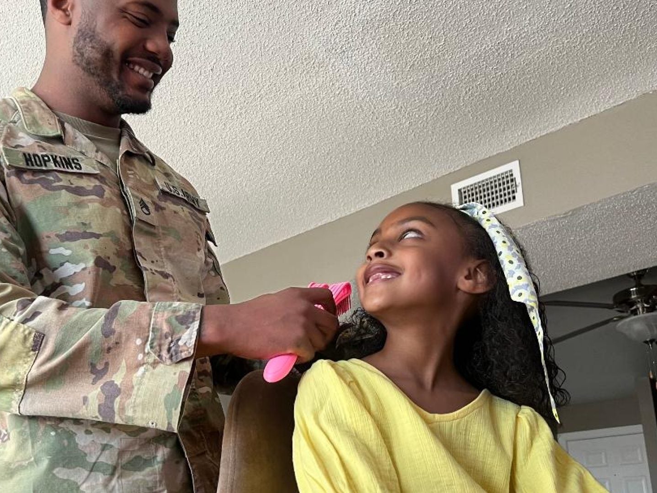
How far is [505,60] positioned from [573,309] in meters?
3.30

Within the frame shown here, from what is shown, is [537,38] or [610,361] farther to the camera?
[610,361]

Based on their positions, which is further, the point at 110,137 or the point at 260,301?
the point at 110,137

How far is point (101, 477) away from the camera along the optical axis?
0.91 metres

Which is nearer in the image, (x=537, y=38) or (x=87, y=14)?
(x=87, y=14)

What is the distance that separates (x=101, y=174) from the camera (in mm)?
1108

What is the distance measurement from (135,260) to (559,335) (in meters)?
5.31

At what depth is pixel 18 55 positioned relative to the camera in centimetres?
239

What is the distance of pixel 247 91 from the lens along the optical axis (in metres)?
2.59

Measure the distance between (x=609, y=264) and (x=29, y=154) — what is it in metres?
2.50

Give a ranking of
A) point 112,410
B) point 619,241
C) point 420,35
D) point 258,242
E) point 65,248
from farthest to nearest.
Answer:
point 258,242
point 619,241
point 420,35
point 65,248
point 112,410

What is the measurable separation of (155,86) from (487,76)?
151 centimetres

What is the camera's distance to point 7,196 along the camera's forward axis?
39.2 inches

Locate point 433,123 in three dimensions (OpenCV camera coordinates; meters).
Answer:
(0.38, -0.45, 2.76)

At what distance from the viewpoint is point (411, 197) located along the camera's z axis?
10.5 feet

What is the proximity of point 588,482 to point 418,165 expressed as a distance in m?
2.02

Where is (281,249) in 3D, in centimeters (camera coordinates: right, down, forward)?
(-23, 2, 375)

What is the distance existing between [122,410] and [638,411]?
7.54 m

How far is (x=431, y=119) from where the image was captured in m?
2.73

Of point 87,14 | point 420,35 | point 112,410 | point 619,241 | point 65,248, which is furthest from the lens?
point 619,241

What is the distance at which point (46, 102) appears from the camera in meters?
1.22

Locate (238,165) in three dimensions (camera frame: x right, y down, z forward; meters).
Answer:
(-0.37, -0.33, 3.09)

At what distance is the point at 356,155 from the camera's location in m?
2.97
